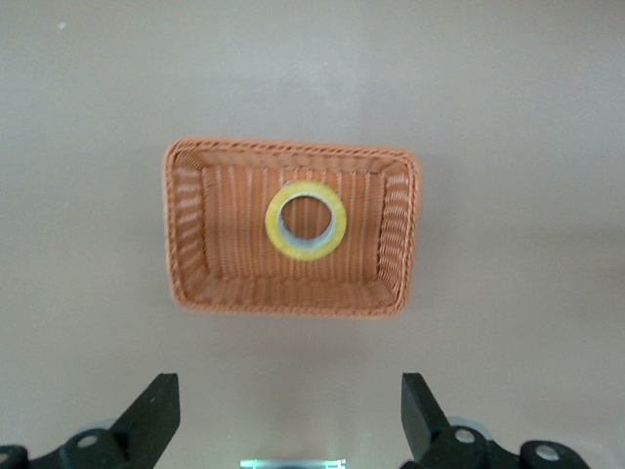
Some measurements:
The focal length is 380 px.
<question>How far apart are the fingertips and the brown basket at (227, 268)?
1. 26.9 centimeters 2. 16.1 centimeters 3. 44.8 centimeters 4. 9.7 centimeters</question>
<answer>3</answer>
